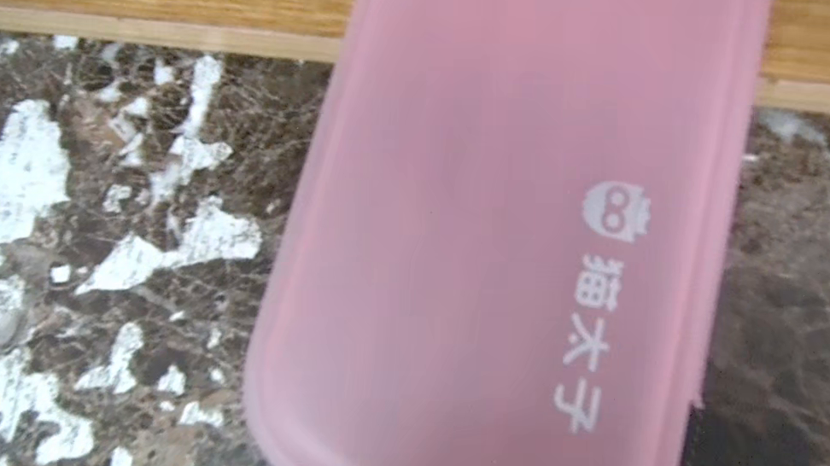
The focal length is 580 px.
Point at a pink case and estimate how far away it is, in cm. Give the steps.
Position in the image: (477, 353)
Endpoints: (331, 83), (739, 159)
Size in the image = sqrt((739 - 331)^2 + (159 - 83)^2) = 415 px
Actual size ≈ 7.4 cm
Depth = focal length * actual size / size in the image = 580 * 7.4 / 415 = 10.3 cm
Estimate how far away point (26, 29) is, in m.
0.152
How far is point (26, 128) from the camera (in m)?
0.160
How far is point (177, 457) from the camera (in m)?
0.137
